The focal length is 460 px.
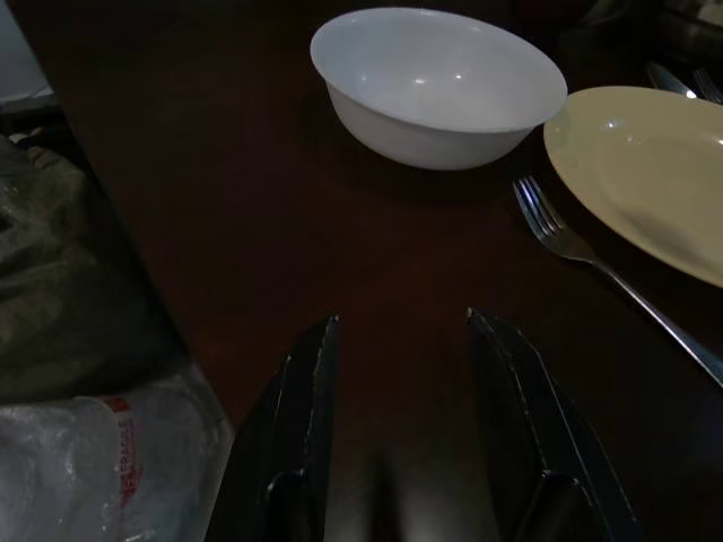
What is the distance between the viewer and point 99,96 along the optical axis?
290mm

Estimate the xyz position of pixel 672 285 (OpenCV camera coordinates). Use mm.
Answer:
(154, 8, 233)

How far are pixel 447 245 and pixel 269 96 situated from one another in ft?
0.54

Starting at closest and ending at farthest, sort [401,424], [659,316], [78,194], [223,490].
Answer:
[223,490], [401,424], [659,316], [78,194]

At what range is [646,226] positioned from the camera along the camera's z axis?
0.838 ft

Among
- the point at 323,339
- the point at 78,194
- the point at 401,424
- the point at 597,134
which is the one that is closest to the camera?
the point at 323,339

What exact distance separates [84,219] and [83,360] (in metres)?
0.19

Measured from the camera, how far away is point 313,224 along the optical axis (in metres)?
0.24

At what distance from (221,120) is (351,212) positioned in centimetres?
11.2

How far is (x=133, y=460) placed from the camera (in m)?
0.61

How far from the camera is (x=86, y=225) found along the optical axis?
60.4cm

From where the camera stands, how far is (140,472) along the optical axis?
619 millimetres

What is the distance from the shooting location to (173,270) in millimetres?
211

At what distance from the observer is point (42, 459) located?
1.675ft

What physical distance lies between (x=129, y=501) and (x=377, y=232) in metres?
0.59

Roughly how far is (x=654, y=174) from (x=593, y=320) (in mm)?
136

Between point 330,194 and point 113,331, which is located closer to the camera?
point 330,194

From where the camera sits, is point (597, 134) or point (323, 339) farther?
point (597, 134)

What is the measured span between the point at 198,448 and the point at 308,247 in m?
0.62

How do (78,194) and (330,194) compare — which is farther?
(78,194)

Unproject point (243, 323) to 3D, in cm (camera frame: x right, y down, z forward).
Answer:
(-5.4, 2.3, 19.7)

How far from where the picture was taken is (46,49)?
32.1 cm

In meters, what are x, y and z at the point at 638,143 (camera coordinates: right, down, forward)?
(0.180, -0.084, 0.307)
